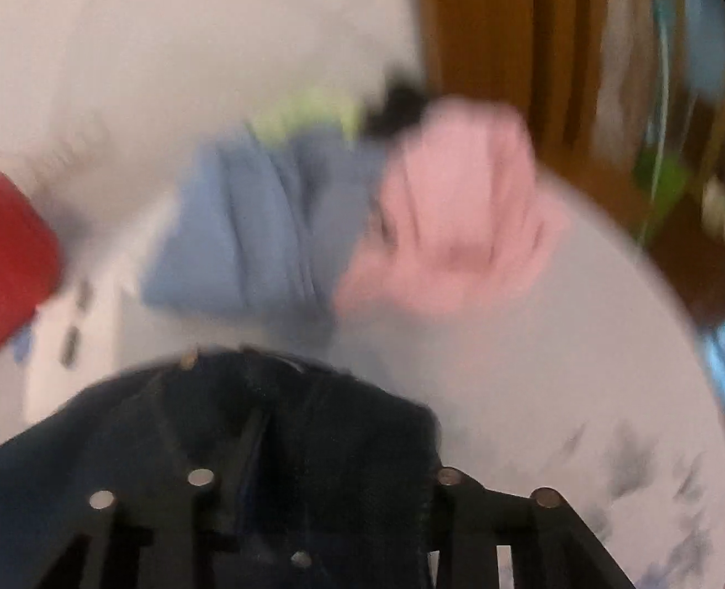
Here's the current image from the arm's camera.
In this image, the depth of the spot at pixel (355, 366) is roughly 37cm.
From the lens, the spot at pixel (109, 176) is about 56cm away.
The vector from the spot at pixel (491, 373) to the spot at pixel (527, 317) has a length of 10cm.
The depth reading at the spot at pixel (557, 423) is 28cm.
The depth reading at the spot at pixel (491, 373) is 33cm.
